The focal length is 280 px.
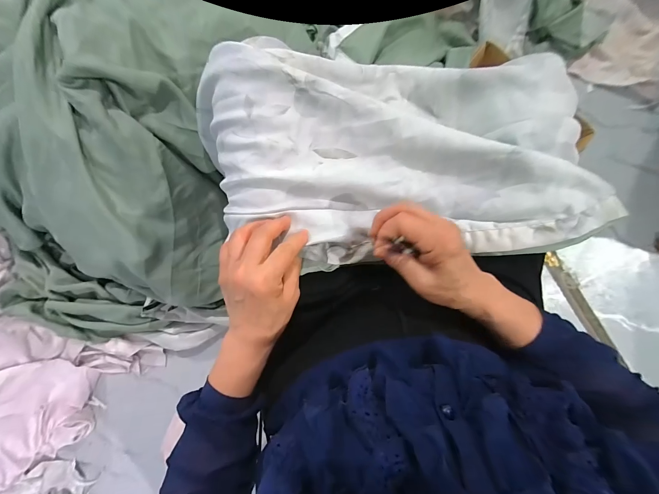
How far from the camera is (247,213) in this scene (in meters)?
0.338

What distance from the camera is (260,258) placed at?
11.49 inches

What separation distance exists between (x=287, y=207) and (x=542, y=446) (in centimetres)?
30.0

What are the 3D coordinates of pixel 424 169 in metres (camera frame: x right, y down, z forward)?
(0.118, -0.097, 0.353)

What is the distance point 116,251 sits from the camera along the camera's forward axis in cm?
59.5

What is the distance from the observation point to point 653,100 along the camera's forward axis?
75.2 cm

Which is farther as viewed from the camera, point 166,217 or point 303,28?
point 303,28

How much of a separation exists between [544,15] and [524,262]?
0.747 m

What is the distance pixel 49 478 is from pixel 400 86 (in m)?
1.525

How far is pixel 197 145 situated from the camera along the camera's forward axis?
525mm

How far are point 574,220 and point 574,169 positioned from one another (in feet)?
0.187

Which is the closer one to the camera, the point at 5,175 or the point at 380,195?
the point at 380,195

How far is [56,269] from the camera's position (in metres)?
0.777

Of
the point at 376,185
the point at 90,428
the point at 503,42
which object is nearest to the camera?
the point at 376,185

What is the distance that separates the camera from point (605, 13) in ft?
2.276

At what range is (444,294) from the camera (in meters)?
0.271

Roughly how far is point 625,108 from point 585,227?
31.77 inches

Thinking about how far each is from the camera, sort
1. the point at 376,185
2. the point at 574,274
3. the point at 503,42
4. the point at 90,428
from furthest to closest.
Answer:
1. the point at 90,428
2. the point at 574,274
3. the point at 503,42
4. the point at 376,185

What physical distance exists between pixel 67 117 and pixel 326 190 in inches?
18.30

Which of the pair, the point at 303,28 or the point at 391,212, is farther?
the point at 303,28

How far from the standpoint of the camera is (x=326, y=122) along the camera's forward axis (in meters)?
0.338

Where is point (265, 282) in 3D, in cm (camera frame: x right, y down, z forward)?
(-6.1, 3.4, 27.3)

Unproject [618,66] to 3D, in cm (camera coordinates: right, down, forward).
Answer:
(77.1, -48.3, 75.8)
